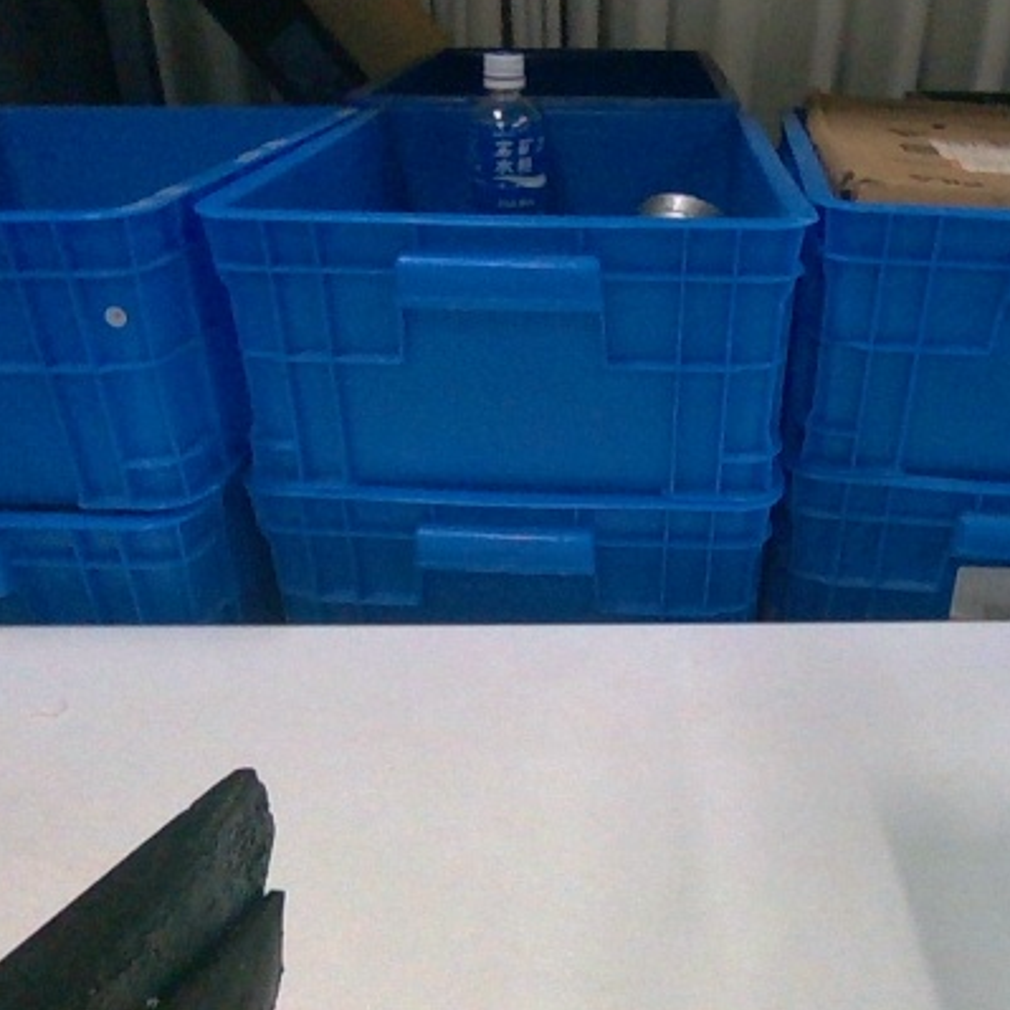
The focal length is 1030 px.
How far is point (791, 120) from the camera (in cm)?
81.3
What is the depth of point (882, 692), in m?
0.524
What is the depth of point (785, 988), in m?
0.372
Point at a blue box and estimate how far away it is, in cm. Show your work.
Location: (593, 348)
Edge pixels: (232, 289), (789, 302)
Apparent size = √((789 - 232)² + (302 - 289)²) = 557 px
Real size ≈ 29.1 cm
Distance from the camera = focal length × real size / apparent size = 1030 × 29.1 / 557 = 53.8 cm
